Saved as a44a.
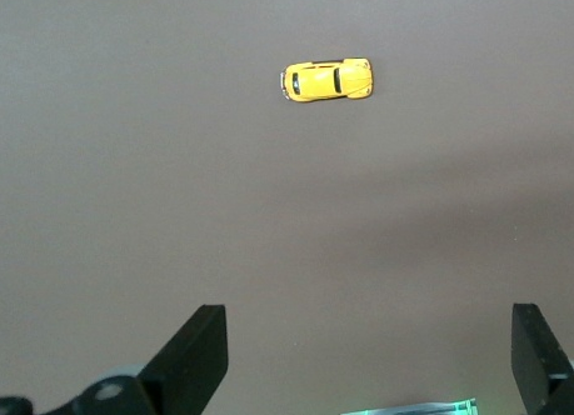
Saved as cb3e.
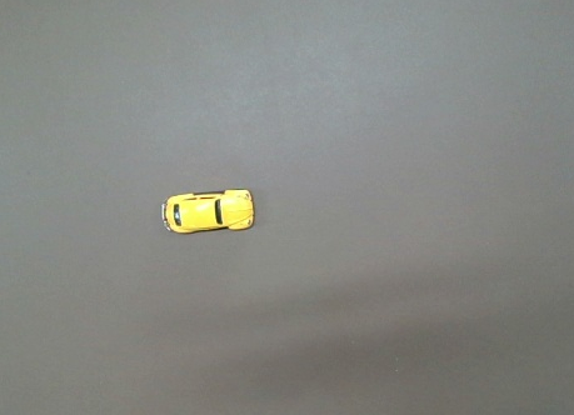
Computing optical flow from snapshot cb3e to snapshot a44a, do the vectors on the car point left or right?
Right
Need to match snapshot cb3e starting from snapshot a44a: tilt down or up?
Up
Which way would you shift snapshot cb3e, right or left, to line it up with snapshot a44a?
Right
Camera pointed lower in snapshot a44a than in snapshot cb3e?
Yes
